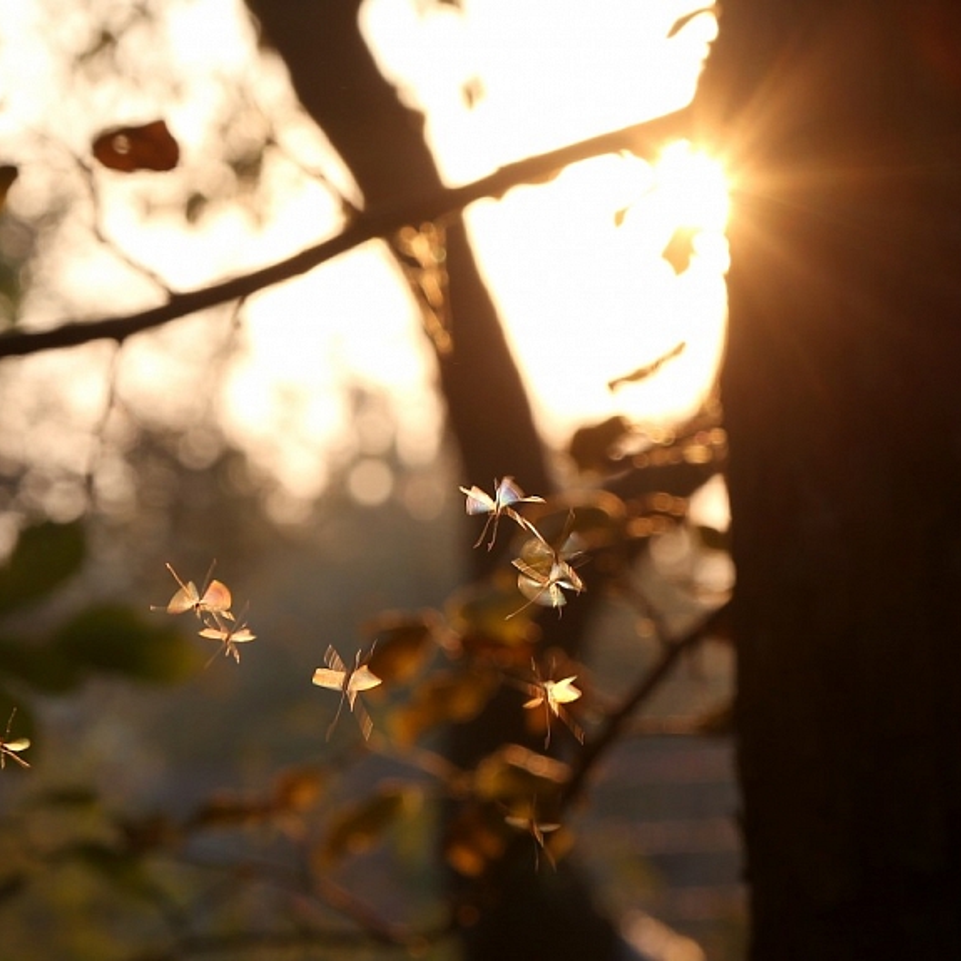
Report the depth value at point (84, 647). Tell me briefly. Answer: Its depth is about 92.0 centimeters.
Which is further into the scene, the green leaf near (126, 645) or the backlit leaf near (363, 824)? Tell me briefly. Answer: The backlit leaf lies farther out.
From the camera's viewpoint, is point (856, 732) closer in than point (371, 107)? (Y/N) Answer: Y.
What's the camera's distance to point (826, 488)? Tell me briefly. Answer: I'd estimate 77.0 centimeters.
Estimate the real-world distance between the backlit leaf near (363, 824) and the green leaf near (126, 645). Tell me briefly. Answer: Roughly 22.6 centimeters in a straight line.
